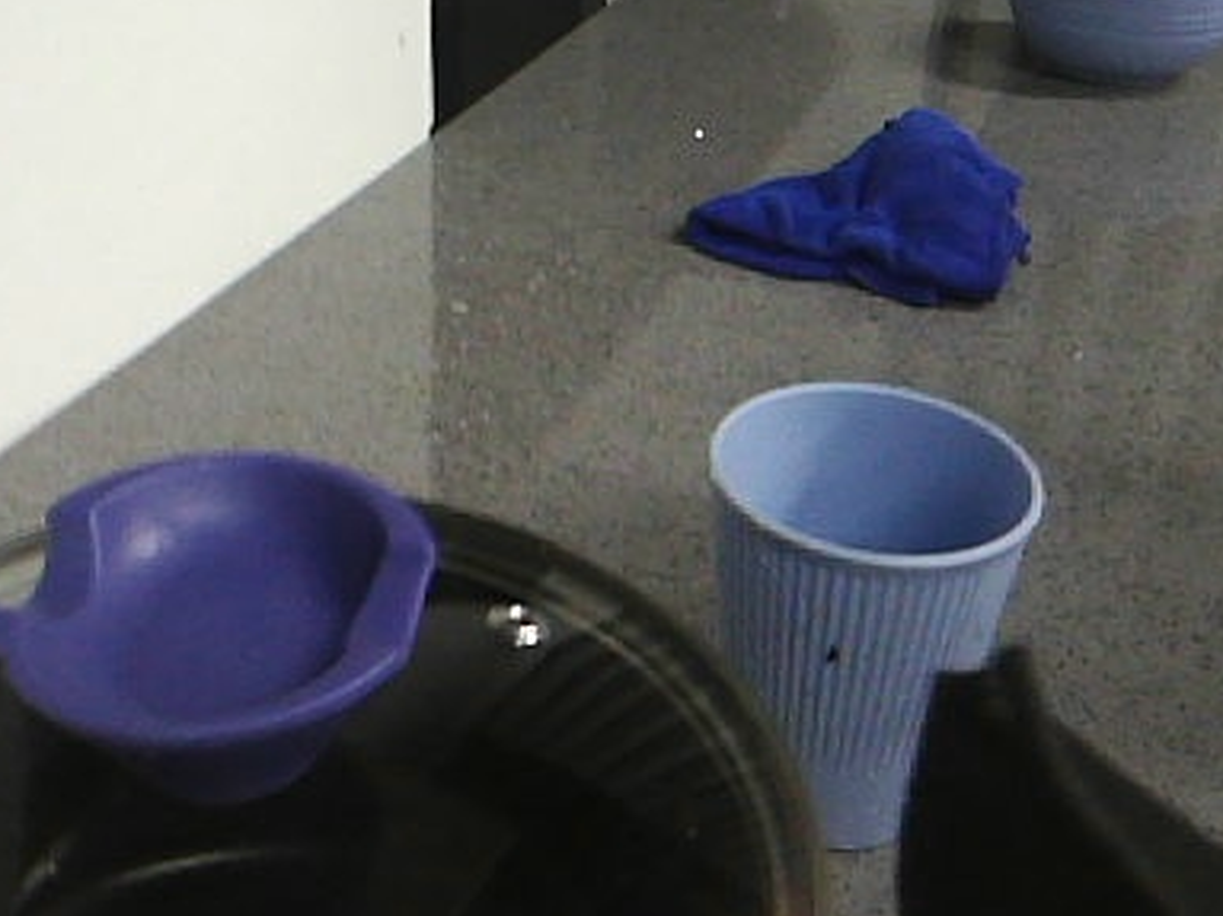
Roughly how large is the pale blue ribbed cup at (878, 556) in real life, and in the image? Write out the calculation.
Real size ≈ 12.3 cm
Edges: (878, 384), (878, 844)
Size in pixels = 844 − 384 = 460 px
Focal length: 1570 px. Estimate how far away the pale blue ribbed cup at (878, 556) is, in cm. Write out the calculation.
Depth = focal length × real size ÷ size in pixels = 1570 × 12.3 ÷ 460 = 42.0 cm
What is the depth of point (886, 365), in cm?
66.3
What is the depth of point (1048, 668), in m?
0.496
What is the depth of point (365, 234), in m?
0.772
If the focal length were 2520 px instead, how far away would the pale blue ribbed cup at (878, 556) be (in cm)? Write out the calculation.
Depth = focal length × real size ÷ size in pixels = 2520 × 12.3 ÷ 460 = 67.4 cm
